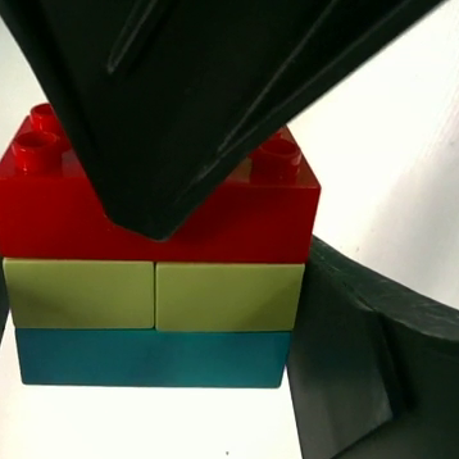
<question>If pixels are streamed from the bottom row upward, does the red brick located at 268,210 arrive after the teal brick located at 151,357?</question>
<answer>Yes</answer>
<question>If a cursor that belongs on the teal brick located at 151,357 sat on the red brick located at 268,210 instead, which way would it be off, right or left?</question>
<answer>Right</answer>
<question>A crop window is centered on the teal brick located at 151,357. To re-center it on the red brick located at 268,210, which way should it slide, right or left?</question>
<answer>Right</answer>
<question>Suppose you tipped the photo onto its side so its top edge faced right. Which of the teal brick located at 151,357 or the red brick located at 268,210 would sit nearer the left edge?</question>
<answer>The teal brick</answer>
